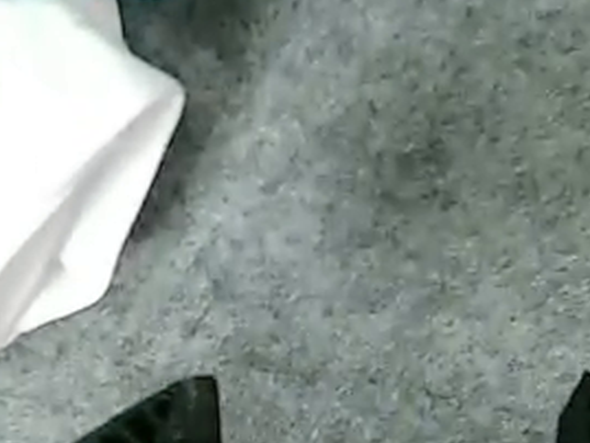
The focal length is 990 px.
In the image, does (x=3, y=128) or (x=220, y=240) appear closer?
(x=3, y=128)

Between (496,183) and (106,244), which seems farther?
(496,183)

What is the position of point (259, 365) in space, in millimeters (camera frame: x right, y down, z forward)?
(-6, 24, 169)

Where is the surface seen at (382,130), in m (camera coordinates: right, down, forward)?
(0.013, -0.013, 0.148)

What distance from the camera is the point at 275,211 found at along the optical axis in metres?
0.15

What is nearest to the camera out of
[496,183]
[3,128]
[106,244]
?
[3,128]

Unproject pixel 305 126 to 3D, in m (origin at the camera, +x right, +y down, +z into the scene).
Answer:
(0.002, -0.014, 0.147)

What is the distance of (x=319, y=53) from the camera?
0.14 metres

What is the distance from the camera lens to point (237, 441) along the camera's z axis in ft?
0.58

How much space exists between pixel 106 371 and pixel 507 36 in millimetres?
85

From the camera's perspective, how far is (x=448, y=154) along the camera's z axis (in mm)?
150

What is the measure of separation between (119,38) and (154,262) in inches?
1.53

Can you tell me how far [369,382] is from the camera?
172 mm

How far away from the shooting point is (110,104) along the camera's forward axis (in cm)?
10.8

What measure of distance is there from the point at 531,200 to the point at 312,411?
0.173 feet

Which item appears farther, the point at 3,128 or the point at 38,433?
the point at 38,433

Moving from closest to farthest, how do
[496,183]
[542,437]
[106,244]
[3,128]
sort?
1. [3,128]
2. [106,244]
3. [496,183]
4. [542,437]

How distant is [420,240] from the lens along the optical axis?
0.517 feet

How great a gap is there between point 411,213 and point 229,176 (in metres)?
0.03

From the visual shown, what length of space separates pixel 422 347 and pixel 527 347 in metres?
0.02

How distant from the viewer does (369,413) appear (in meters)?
0.17

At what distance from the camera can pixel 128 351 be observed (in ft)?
0.55

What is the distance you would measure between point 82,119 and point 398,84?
0.05 meters
